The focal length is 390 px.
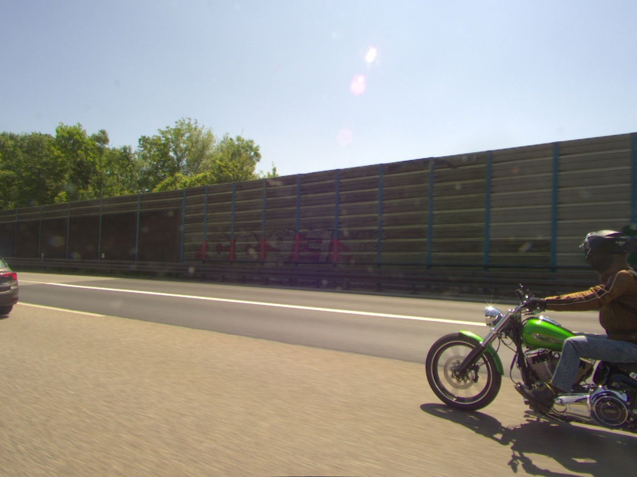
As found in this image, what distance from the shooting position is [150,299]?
1193 cm

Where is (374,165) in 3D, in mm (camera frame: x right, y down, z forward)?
(2280, -2897, 16154)

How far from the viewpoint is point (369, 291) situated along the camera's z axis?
48.2 feet

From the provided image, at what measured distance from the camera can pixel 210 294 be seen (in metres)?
13.2

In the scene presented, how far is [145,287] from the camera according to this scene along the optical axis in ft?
50.7

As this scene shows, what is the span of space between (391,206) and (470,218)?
3037 millimetres

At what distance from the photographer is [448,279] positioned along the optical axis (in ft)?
42.6

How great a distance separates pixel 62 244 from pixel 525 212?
29.9 meters

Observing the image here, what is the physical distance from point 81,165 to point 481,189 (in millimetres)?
43062

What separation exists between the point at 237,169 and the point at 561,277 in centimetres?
1897

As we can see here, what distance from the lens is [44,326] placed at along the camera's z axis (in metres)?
7.62

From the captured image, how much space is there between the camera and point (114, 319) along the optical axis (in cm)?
832

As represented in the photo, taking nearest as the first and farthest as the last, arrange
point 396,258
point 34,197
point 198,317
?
1. point 198,317
2. point 396,258
3. point 34,197

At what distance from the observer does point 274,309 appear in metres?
10.0

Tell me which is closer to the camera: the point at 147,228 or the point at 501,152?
the point at 501,152

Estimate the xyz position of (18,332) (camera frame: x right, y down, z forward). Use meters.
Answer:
(-5.42, 1.63, 6.94)

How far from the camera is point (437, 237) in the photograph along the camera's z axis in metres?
14.7

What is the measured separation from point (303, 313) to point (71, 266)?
22.2 m

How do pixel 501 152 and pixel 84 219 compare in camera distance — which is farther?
pixel 84 219

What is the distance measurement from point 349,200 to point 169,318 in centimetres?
987

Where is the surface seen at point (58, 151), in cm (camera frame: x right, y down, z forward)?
(-2469, -793, 3688)

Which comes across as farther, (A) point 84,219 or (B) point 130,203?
(A) point 84,219

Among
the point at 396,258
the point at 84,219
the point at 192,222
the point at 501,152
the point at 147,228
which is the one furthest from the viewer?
the point at 84,219
